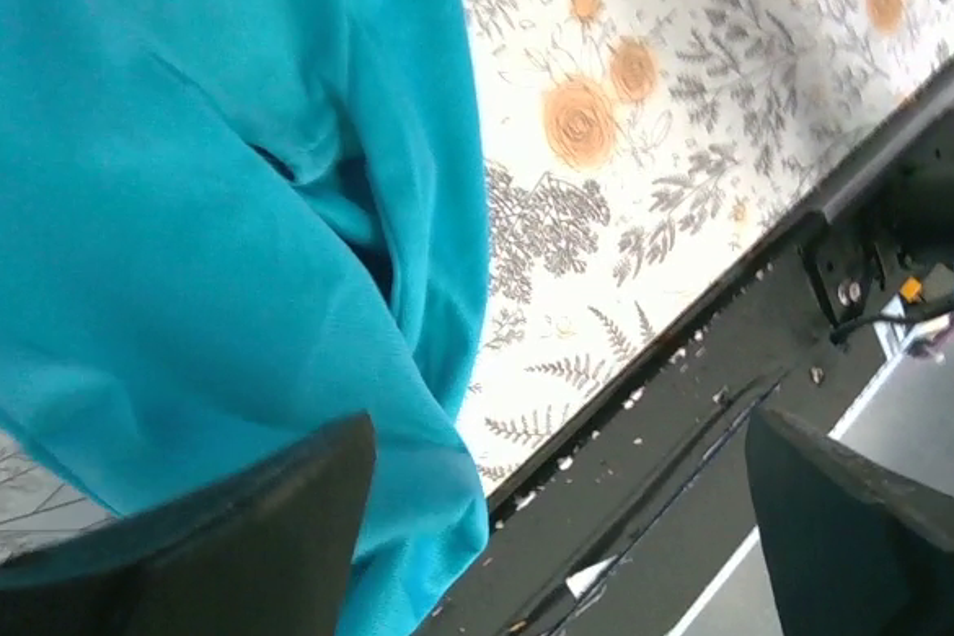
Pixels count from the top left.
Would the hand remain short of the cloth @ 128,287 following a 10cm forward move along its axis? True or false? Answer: False
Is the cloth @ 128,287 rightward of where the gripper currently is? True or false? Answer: False
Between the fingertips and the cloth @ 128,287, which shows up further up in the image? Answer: The cloth @ 128,287
